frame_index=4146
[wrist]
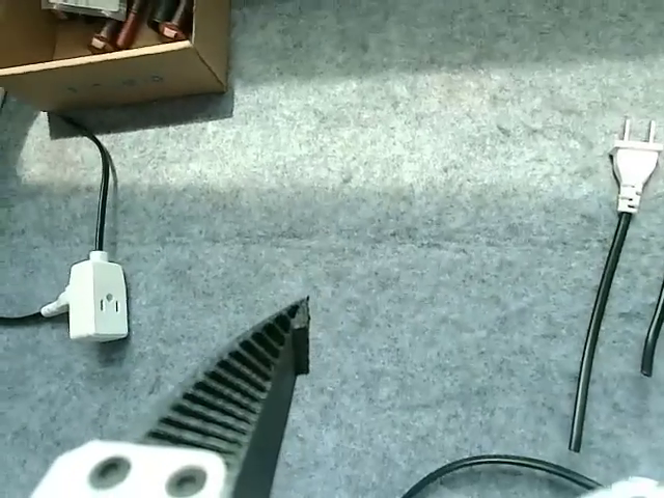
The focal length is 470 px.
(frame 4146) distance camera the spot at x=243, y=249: 11.7 inches
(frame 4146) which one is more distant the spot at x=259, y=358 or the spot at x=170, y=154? the spot at x=170, y=154
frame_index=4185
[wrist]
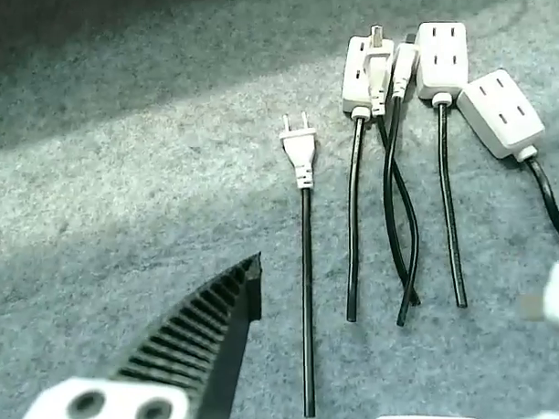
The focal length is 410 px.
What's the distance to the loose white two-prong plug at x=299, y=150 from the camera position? 10.3 inches
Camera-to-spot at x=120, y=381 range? 3.1 inches
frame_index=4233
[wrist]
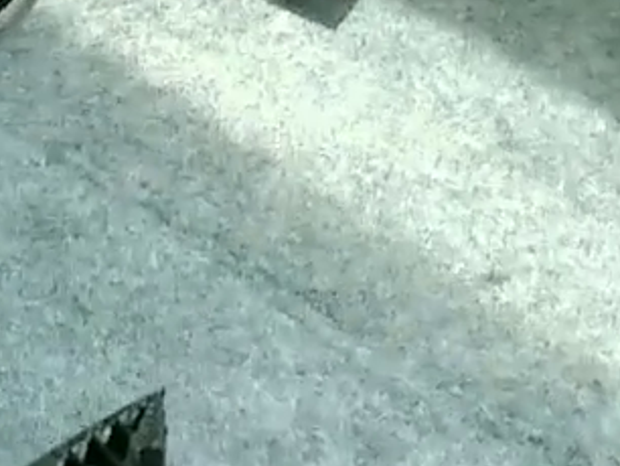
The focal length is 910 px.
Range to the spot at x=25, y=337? 9.1 inches
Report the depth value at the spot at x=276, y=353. 9.4 inches
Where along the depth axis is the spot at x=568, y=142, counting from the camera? 11.2 inches
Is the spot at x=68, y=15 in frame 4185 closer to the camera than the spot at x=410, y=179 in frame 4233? no
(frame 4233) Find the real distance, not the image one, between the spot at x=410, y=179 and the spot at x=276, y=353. 2.7 inches
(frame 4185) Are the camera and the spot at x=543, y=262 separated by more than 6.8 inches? yes
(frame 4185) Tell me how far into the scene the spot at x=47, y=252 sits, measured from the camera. 10.1 inches
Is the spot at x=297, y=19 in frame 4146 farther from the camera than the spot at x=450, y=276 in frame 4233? yes
